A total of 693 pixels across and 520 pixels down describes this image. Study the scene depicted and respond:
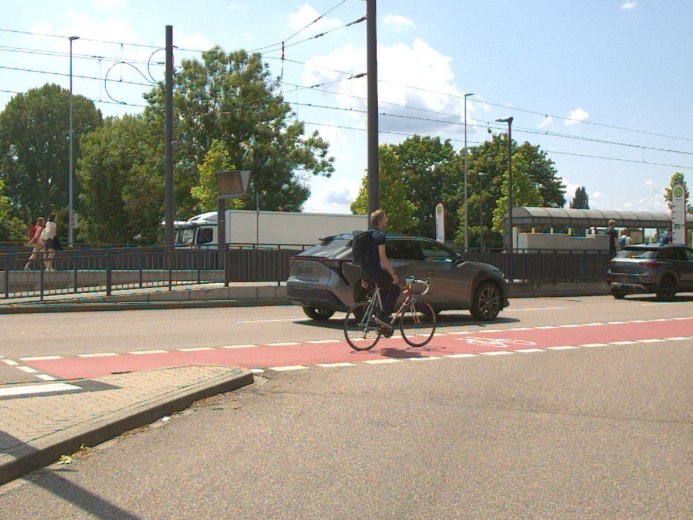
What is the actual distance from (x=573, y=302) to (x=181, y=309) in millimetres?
10743

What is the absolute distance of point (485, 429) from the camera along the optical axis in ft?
26.5

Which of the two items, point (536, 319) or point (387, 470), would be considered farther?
point (536, 319)

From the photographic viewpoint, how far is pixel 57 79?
783 cm

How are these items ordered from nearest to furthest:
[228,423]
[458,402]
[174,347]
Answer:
[228,423]
[458,402]
[174,347]

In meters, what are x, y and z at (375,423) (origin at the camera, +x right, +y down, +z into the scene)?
(0.25, 1.35, 8.26)

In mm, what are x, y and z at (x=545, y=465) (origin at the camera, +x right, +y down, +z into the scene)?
(1410, 1385, 6729)

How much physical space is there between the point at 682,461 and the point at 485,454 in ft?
4.68

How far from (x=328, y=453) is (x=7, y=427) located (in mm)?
2519

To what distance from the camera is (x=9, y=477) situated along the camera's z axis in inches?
237

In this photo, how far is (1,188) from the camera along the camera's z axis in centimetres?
4842

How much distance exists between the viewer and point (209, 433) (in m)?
7.75

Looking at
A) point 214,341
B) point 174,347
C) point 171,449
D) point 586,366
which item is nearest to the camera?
point 171,449

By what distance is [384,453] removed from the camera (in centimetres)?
709

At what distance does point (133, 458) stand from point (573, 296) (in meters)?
22.6

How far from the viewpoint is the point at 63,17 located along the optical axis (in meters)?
7.68

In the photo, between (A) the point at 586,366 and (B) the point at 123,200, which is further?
(B) the point at 123,200

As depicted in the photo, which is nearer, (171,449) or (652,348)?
(171,449)

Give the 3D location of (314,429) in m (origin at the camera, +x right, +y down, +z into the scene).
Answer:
(-0.27, 1.36, 8.00)

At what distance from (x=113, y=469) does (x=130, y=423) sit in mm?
1225

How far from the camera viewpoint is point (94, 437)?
281 inches

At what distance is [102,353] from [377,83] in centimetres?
1409

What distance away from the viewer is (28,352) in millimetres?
12579
